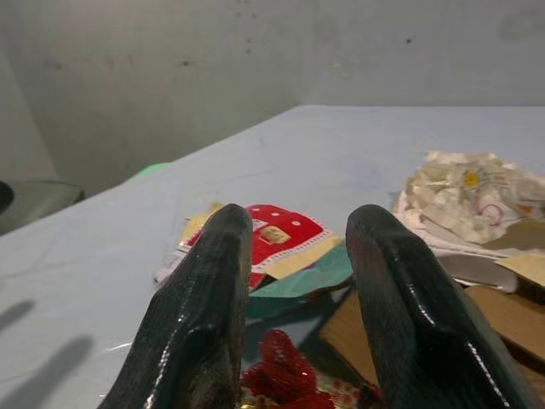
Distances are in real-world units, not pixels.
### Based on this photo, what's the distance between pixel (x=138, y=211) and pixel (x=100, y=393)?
They're about 21.1 cm apart.

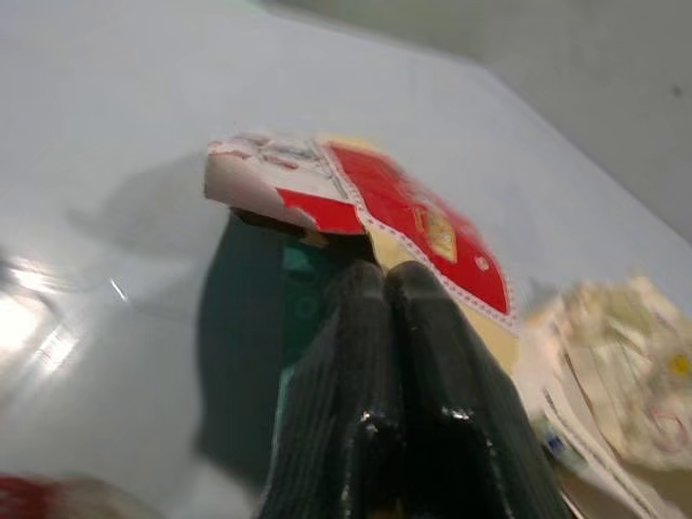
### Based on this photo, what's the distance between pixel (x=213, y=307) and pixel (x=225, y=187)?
They're about 4.5 cm apart.

